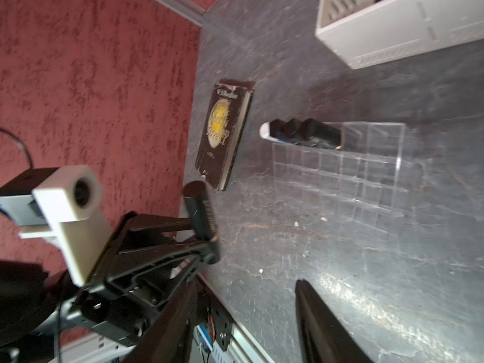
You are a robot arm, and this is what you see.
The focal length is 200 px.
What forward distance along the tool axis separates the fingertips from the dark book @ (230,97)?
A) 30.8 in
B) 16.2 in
B

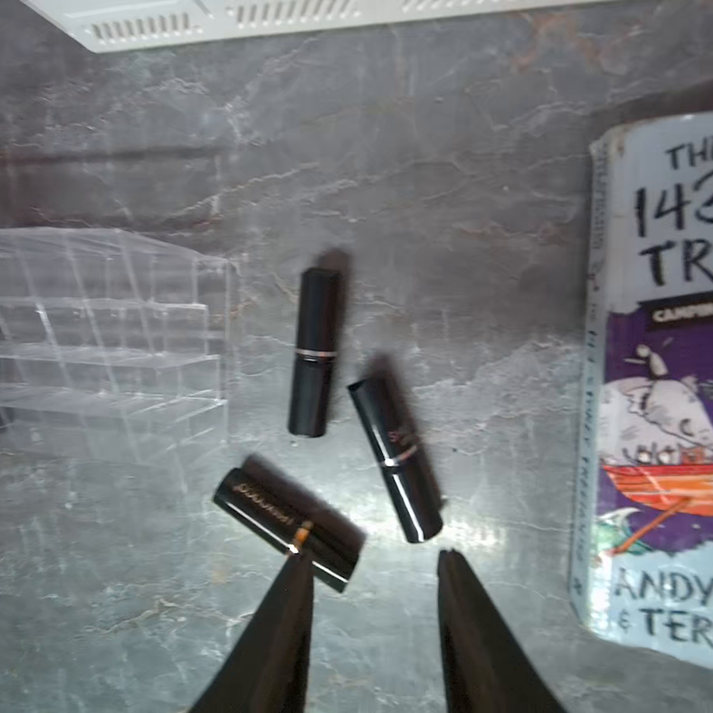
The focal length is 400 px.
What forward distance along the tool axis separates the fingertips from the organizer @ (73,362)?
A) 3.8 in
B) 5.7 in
B

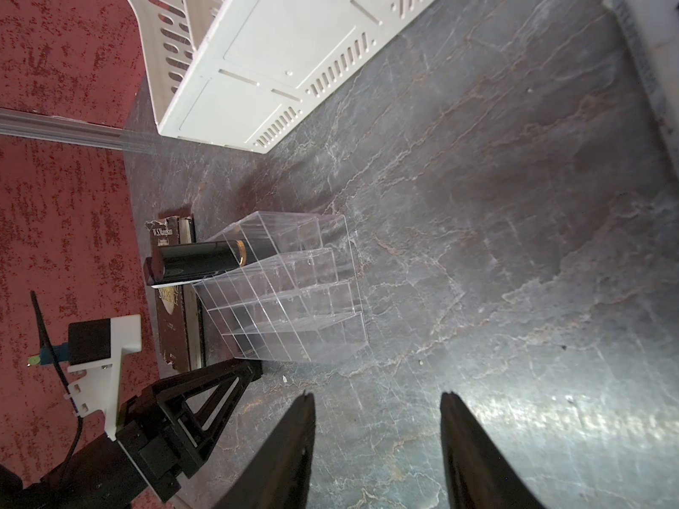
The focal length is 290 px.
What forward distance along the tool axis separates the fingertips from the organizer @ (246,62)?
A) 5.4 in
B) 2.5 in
A

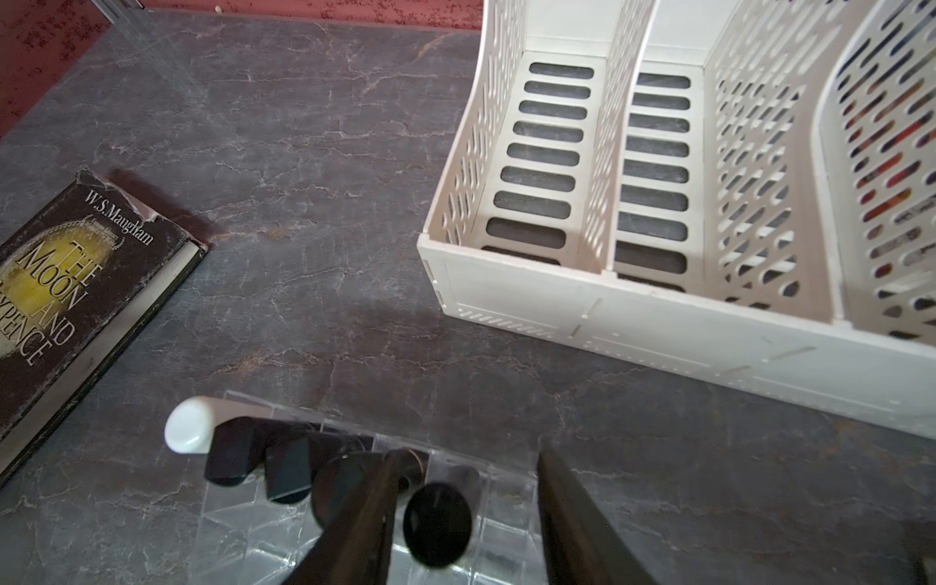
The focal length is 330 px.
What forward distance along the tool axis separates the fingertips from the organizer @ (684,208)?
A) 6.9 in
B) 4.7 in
A

